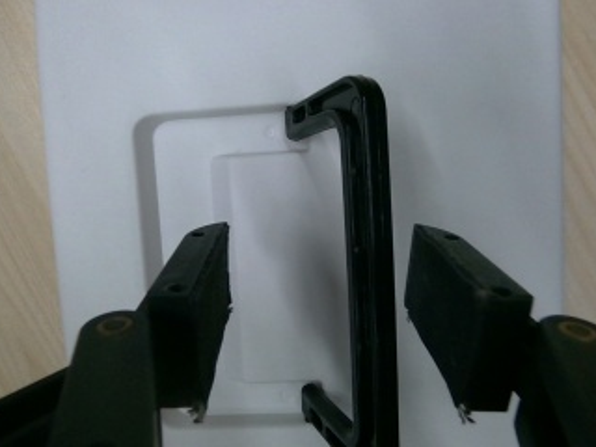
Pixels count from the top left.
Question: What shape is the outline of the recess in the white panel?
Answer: It looks like a rectangle with rounded corners.

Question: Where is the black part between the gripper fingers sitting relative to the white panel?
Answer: It is on top of the white panel, partly over the recessed area.

Question: Which is further into the scene, the spot at pixel x=230, y=151 or the spot at pixel x=352, y=103?
Answer: The spot at pixel x=230, y=151

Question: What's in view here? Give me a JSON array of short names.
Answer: ["black bracket-shaped handle", "white panel with a recess", "two black gripper fingers", "light wood-grain surface"]

Question: I'm trying to figure out if the spot at pixel x=36, y=403 or the spot at pixel x=112, y=189 is closer to the camera. Which?
Answer: The spot at pixel x=36, y=403

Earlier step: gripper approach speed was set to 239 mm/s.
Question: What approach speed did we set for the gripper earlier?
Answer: The gripper approach speed was set to 239 mm/s.

Question: I'd like to know which is nearer the camera: the black handle at x=369, y=252 or the spot at pixel x=196, y=92.
Answer: The black handle at x=369, y=252

